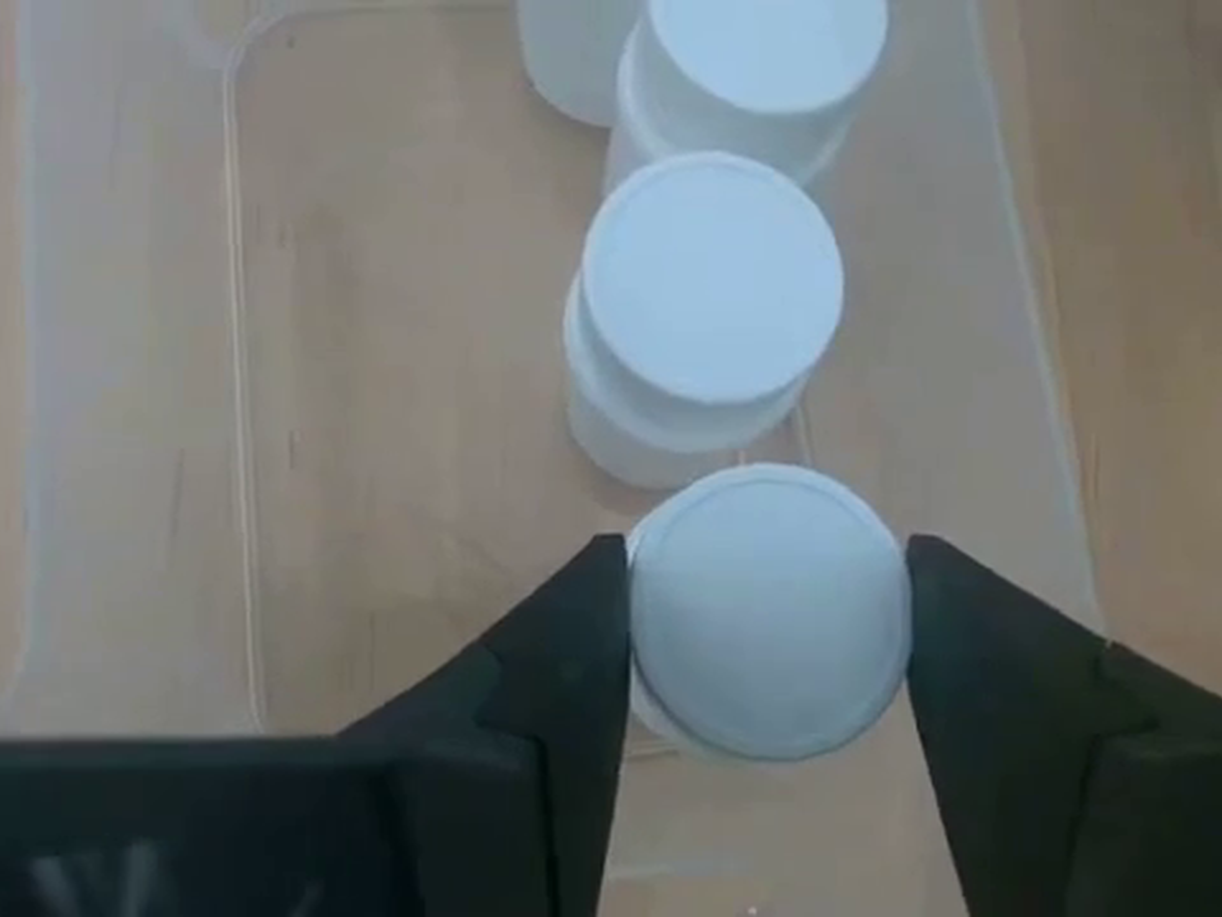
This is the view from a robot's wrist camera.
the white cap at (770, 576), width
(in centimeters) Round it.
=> 3 cm
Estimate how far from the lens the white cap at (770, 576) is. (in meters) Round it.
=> 0.09 m
